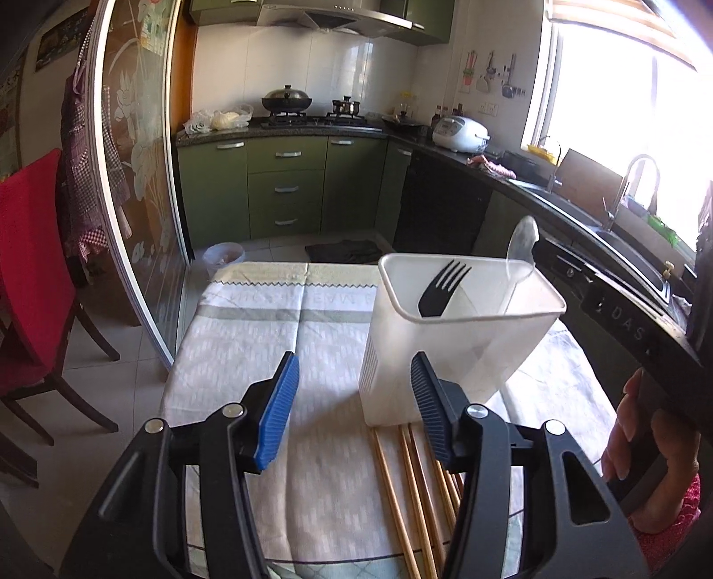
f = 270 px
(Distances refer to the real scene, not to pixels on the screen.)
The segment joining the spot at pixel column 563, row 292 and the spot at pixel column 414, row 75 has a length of 2.07 m.
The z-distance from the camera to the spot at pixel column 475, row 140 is 1.24 m.
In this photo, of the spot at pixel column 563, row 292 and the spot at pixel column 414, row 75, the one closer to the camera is the spot at pixel column 563, row 292.
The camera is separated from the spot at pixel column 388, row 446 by 0.23 m.
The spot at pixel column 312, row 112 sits 1.70 m from the camera.
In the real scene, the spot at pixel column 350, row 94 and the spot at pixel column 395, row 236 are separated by 1.19 m, point to point.
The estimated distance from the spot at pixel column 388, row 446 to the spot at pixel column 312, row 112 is 2.11 m.
